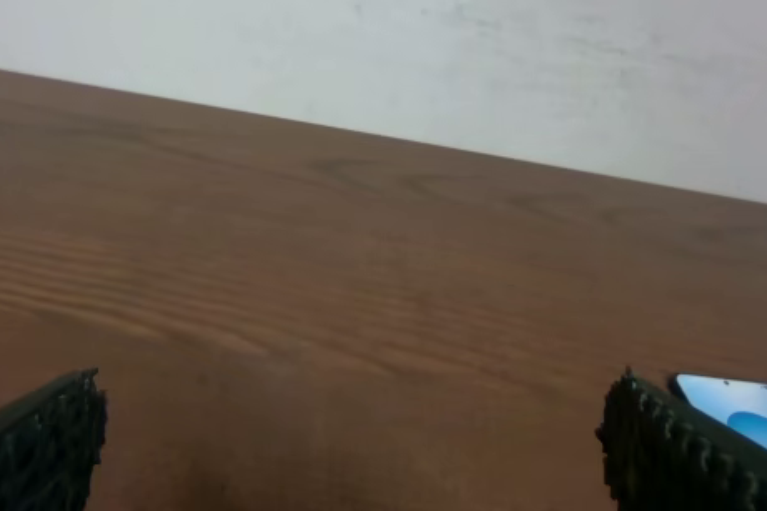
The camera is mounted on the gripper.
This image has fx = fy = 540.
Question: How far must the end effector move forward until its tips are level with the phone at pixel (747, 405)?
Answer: About 180 mm.

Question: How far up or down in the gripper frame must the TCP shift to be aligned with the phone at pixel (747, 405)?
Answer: Down 186 mm.

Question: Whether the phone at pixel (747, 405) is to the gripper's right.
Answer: Yes

